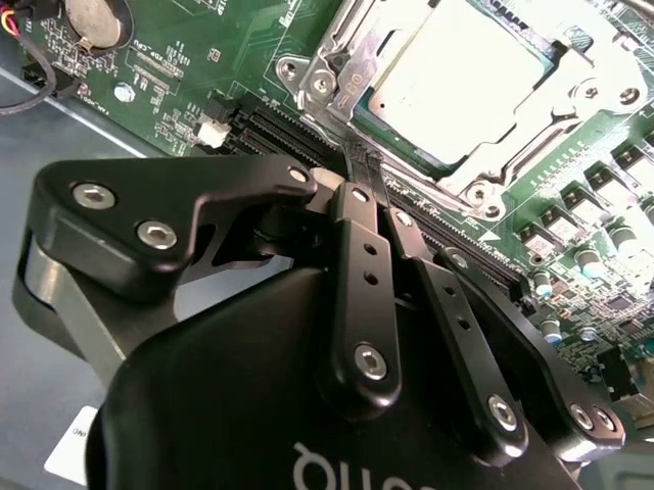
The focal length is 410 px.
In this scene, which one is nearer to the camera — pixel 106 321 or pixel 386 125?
pixel 106 321

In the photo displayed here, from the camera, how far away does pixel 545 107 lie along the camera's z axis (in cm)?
12.8

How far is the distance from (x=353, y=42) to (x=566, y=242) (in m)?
0.116

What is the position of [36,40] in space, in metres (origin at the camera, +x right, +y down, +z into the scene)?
(-0.113, -0.080, 0.156)

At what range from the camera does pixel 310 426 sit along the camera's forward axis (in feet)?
0.205

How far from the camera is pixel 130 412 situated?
54 mm

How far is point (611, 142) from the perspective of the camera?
0.447ft

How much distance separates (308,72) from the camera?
138 mm

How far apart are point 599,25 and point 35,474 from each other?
19.0 cm

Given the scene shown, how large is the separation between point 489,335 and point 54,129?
173mm

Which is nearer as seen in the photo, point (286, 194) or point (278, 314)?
point (278, 314)

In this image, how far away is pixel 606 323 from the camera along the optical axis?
0.186m

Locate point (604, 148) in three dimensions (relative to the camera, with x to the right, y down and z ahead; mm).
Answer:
(96, -33, 138)

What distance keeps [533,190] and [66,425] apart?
0.552ft

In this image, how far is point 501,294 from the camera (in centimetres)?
12.2

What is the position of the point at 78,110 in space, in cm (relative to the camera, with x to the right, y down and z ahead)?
(-10.3, -5.6, 16.8)

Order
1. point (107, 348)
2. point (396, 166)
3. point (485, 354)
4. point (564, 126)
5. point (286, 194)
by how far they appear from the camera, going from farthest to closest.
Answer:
point (396, 166) > point (564, 126) > point (286, 194) > point (485, 354) > point (107, 348)

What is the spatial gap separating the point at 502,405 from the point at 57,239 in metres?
0.086

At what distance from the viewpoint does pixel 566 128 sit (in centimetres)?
13.2

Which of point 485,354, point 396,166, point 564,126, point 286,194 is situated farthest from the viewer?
point 396,166

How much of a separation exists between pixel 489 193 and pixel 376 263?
0.254 feet

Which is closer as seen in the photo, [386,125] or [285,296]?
[285,296]

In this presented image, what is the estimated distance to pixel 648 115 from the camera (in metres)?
0.129
